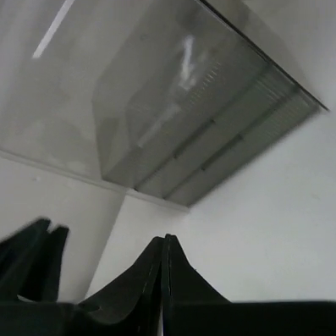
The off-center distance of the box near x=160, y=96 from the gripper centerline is 1.1 cm to the left.
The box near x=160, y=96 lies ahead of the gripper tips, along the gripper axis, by 21.4 cm.
